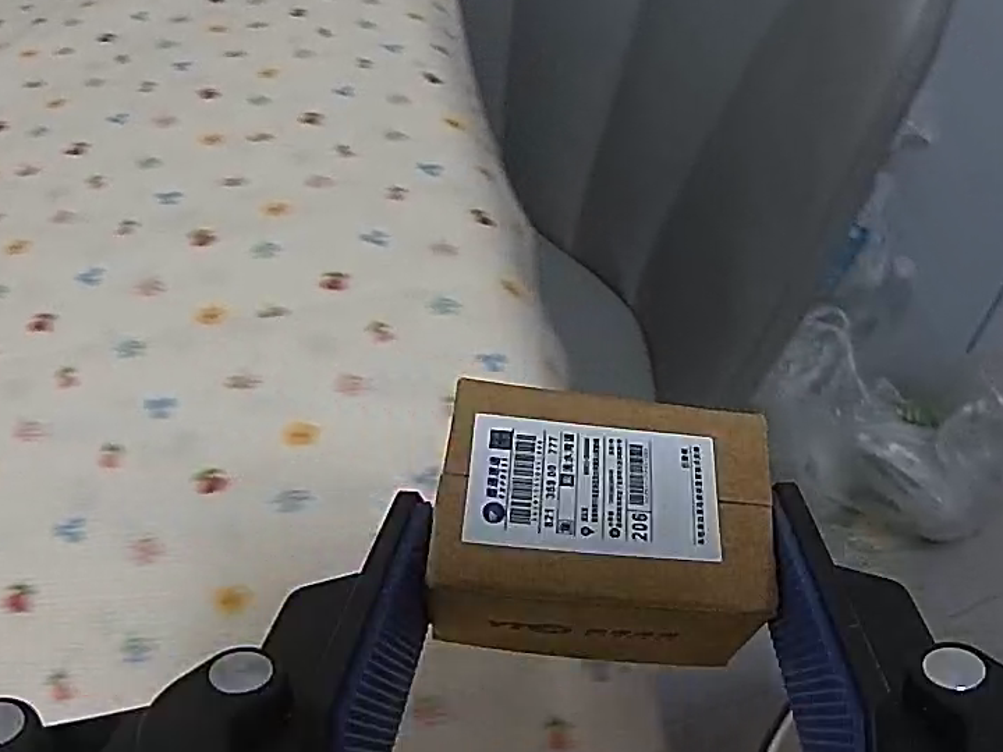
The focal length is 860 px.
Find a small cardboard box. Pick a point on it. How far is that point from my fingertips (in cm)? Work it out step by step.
Where the fingertips would meet: at (590, 517), depth ≈ 13.1 cm
Small cardboard box: at (595, 524), depth ≈ 10.6 cm
Ahead = object depth − fingertip depth = 10.6 − 13.1 = -2.5 cm
Right of the fingertips ≈ 0.1 cm
Down from the fingertips ≈ -0.6 cm
Straight-line distance = √(ahead² + right² + down²) = √((-2.5)² + 0.1² + (-0.6)²) = 2.6 cm
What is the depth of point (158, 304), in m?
0.224
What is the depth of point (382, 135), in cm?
29.6
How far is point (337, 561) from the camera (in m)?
0.179
